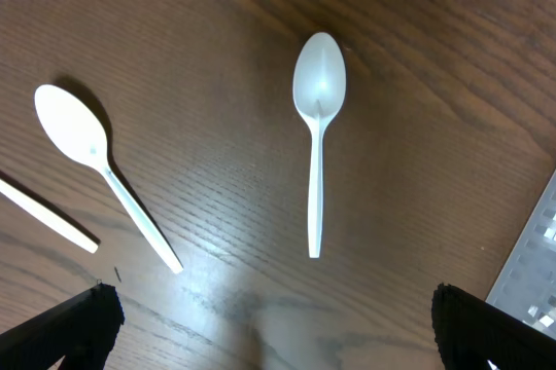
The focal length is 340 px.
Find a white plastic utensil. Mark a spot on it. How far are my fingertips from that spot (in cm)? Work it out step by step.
Where the fingertips would meet: pixel (268, 303), depth ≈ 9.5 cm
White plastic utensil: pixel (318, 78), depth ≈ 23.6 cm
Ahead = object depth − fingertip depth = 23.6 − 9.5 = 14.1 cm
Right of the fingertips ≈ 3.4 cm
Down from the fingertips ≈ -10.9 cm
Total distance = √(ahead² + right² + down²) = √(14.1² + 3.4² + (-10.9)²) = 18.1 cm
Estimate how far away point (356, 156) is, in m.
0.259
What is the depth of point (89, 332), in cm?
8.4
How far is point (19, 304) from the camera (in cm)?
28.1
